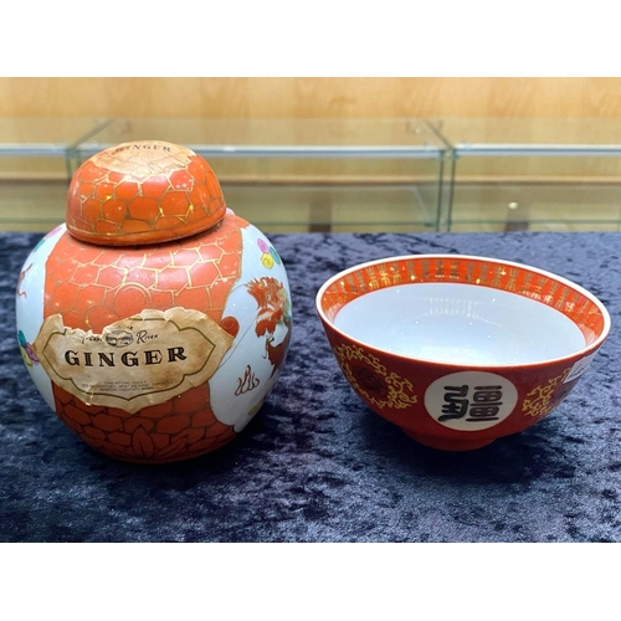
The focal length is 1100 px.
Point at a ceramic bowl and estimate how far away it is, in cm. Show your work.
Location: (460, 342)
Endpoints: (326, 332), (596, 352)
Size in pixels = √((596 - 326)² + (352 - 332)²) = 271 px
Physical size ≈ 14.6 cm
Depth = focal length × physical size / size in pixels = 1100 × 14.6 / 271 = 59.3 cm
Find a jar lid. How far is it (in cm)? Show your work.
Location: (143, 195)
Endpoints: (67, 203), (220, 188)
Size in pixels = √((220 - 67)² + (203 - 188)²) = 154 px
Physical size ≈ 7.3 cm
Depth = focal length × physical size / size in pixels = 1100 × 7.3 / 154 = 52.1 cm
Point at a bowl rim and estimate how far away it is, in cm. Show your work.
Location: (472, 365)
Endpoints: (316, 296), (609, 326)
Size in pixels = √((609 - 316)² + (326 - 296)²) = 295 px
Physical size ≈ 13.7 cm
Depth = focal length × physical size / size in pixels = 1100 × 13.7 / 295 = 51.1 cm
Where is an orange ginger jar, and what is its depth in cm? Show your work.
Location: (153, 307)
Endpoints: (138, 143), (168, 461)
Size in pixels = √((168 - 138)² + (461 - 143)²) = 319 px
Physical size ≈ 15.1 cm
Depth = focal length × physical size / size in pixels = 1100 × 15.1 / 319 = 52.1 cm
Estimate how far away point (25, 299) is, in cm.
53.3
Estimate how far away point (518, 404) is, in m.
0.516
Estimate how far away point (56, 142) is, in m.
0.863
